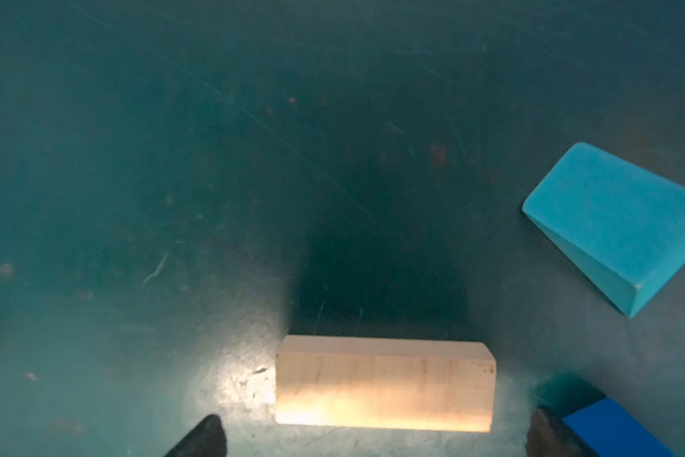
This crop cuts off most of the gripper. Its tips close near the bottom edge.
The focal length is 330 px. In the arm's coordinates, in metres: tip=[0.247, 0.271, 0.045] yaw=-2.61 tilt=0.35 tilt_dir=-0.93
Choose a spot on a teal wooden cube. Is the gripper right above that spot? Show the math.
Teal wooden cube: pixel (626, 221)
Going straight down, the gripper lands at: (365, 410)
Error right in the picture ≈ 0.078 m
Error up in the picture ≈ 0.054 m
Picture right, in the arm's axes = (cos(yaw), sin(yaw)) = (cos(-2.61), sin(-2.61)) = (-0.862, -0.507)
Picture up, in the arm's axes = (-sin(yaw), cos(yaw)) = (0.507, -0.862)
Move = error right · picture right + error up · picture up = 0.078 · (-0.862, -0.507) + 0.054 · (0.507, -0.862) = (-0.040, -0.086) m
Goal = tip + move = (0.247, 0.271) + (-0.040, -0.086) = (0.207, 0.185) m
Distance to move = √((-0.040)² + (-0.086)²) = 0.095 m
Lined up (within 0.02 m)? 0.095 ≥ 0.02, so no
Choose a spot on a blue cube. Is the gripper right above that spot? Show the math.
Blue cube: pixel (603, 423)
Going straight down, the gripper lands at: (365, 410)
Error right in the picture ≈ 0.084 m
Error up in the picture ≈ -0.015 m
Picture right, in the arm's axes = (cos(yaw), sin(yaw)) = (cos(-2.61), sin(-2.61)) = (-0.862, -0.507)
Picture up, in the arm's axes = (-sin(yaw), cos(yaw)) = (0.507, -0.862)
Move = error right · picture right + error up · picture up = 0.084 · (-0.862, -0.507) + (-0.015) · (0.507, -0.862) = (-0.080, -0.030) m
Goal = tip + move = (0.247, 0.271) + (-0.080, -0.030) = (0.167, 0.241) m
Distance to move = √((-0.080)² + (-0.030)²) = 0.085 m
Lined up (within 0.02 m)? 0.085 ≥ 0.02, so no
